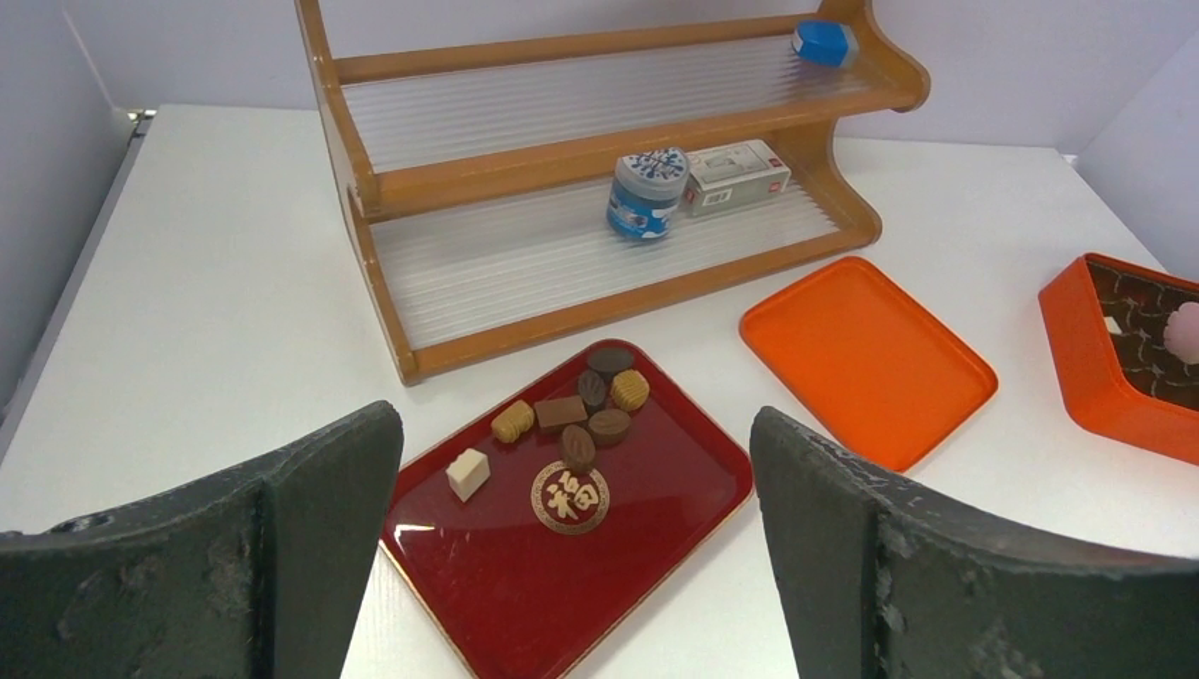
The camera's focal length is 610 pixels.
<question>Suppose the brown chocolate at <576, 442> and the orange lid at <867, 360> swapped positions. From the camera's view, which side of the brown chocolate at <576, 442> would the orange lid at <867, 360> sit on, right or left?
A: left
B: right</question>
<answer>A</answer>
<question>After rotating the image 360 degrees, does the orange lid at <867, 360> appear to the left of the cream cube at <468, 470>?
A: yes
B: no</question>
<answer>B</answer>
